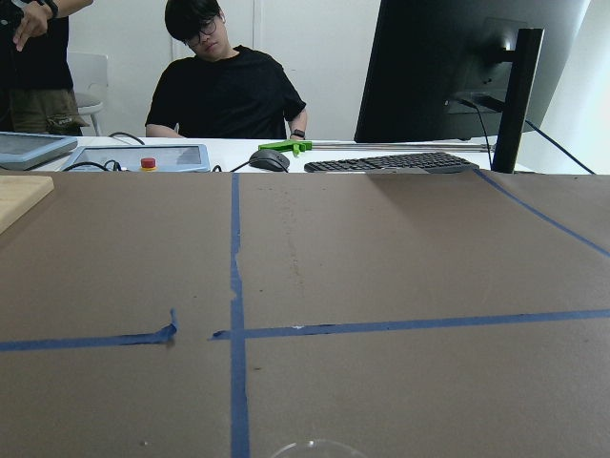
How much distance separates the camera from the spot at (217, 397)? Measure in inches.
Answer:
10.4
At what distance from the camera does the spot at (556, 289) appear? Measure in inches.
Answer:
16.0
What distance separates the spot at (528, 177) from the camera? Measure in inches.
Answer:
29.2
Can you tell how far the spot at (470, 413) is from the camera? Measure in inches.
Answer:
10.4
